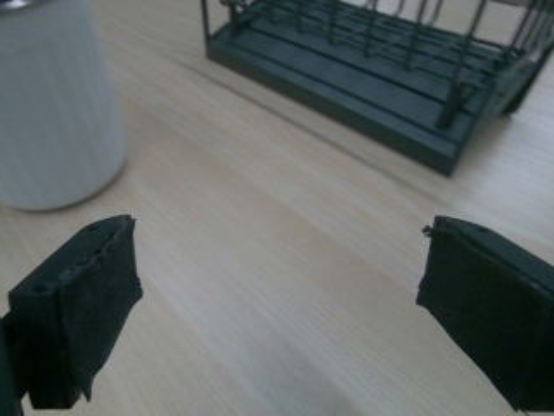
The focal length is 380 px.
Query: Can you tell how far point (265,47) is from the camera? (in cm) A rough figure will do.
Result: approx. 30 cm
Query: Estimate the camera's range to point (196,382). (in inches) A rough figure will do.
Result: approx. 6 in
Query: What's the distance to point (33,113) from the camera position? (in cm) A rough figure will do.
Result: approx. 16 cm
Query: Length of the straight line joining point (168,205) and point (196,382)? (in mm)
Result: approx. 99 mm
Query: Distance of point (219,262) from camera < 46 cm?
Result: yes
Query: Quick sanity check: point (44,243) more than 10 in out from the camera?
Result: no
